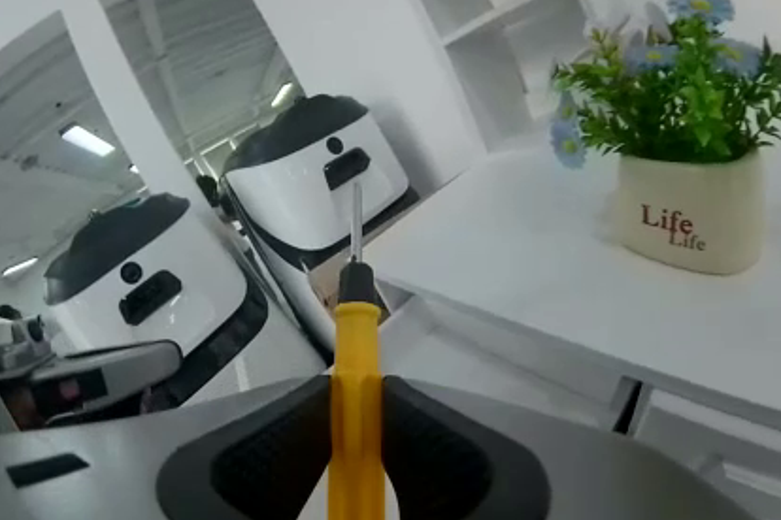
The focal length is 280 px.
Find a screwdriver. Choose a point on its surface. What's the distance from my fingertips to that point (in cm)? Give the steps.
Where the fingertips would meet: pixel (342, 378), depth ≈ 10.7 cm
Screwdriver: pixel (355, 409), depth ≈ 9.8 cm
Forward = object depth - fingertip depth = 9.8 - 10.7 = -0.9 cm
Right of the fingertips ≈ 0.5 cm
Down from the fingertips ≈ 0.9 cm
Total distance = √(forward² + right² + down²) = √((-0.9)² + 0.5² + 0.9²) = 1.4 cm
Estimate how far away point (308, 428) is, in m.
0.09
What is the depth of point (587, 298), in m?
0.18
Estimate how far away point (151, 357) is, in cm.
16.8
